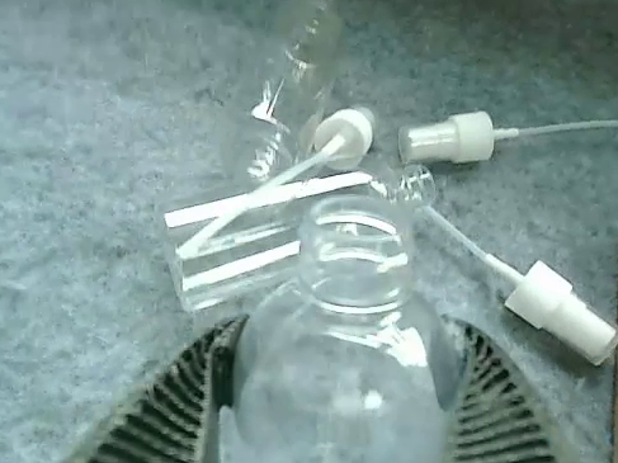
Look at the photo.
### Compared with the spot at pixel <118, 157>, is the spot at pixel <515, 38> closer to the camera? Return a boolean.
false

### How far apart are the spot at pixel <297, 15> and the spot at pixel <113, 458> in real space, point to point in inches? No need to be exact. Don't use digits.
twelve inches

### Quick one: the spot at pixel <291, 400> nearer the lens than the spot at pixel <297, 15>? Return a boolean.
true

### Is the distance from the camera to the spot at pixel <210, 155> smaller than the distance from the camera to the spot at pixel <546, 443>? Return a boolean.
false

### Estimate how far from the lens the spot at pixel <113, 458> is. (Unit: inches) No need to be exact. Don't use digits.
three inches

